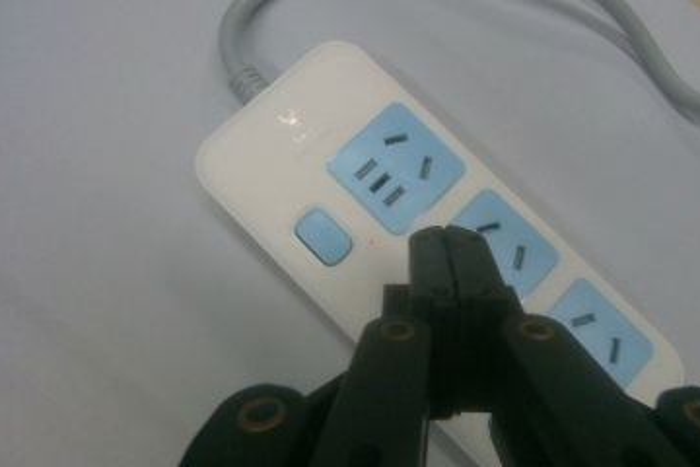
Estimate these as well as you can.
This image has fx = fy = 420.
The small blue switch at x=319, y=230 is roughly 11 mm across.
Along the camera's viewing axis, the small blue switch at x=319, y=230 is 132 mm out.
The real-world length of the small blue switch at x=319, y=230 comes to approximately 18 mm.
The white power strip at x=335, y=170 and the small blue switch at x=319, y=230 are 20 mm apart.
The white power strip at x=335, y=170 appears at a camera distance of 136 mm.
